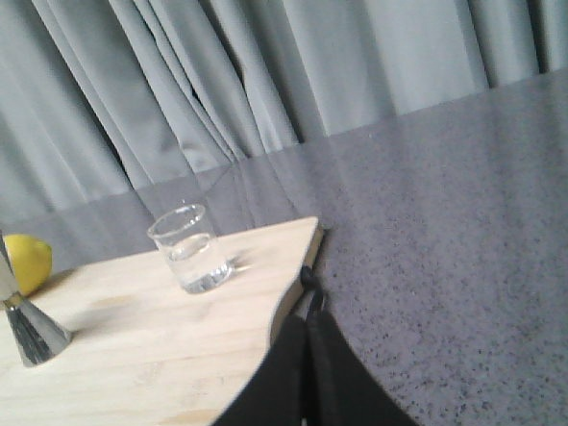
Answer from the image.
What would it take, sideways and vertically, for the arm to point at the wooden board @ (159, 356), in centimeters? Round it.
10 centimetres left, 13 centimetres down

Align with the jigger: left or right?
left

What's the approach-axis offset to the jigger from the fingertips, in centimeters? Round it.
22 centimetres

